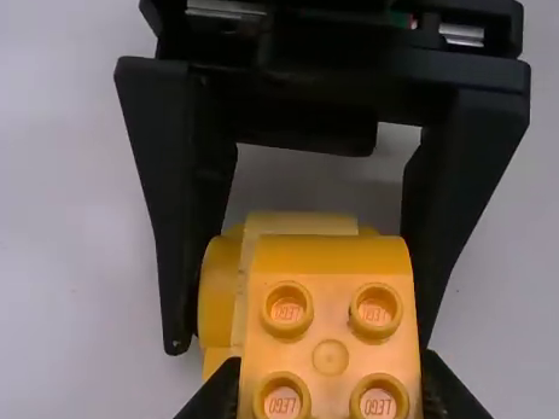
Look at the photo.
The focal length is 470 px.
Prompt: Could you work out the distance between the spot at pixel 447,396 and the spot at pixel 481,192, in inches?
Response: 2.3

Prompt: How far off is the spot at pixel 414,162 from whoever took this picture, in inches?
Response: 5.7

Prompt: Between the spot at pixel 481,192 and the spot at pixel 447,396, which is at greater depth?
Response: spot at pixel 481,192

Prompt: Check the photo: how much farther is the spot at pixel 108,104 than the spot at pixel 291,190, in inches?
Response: 1.2

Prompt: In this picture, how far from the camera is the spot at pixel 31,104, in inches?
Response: 8.6

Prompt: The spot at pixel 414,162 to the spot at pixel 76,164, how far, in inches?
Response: 5.3

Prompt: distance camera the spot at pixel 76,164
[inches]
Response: 7.7

